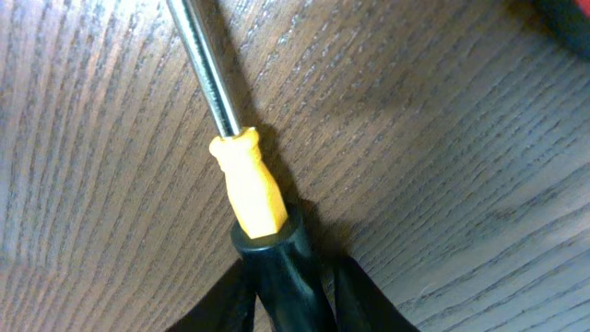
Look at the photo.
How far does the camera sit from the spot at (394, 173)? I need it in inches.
That's 3.1 inches.
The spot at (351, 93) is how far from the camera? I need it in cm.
About 6.8 centimetres.
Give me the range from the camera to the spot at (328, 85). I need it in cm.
Close to 6.7 centimetres.
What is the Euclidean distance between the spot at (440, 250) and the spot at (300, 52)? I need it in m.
Estimated: 0.075 metres.
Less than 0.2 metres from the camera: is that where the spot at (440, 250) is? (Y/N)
Y
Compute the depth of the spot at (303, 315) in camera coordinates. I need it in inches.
Roughly 3.2 inches.
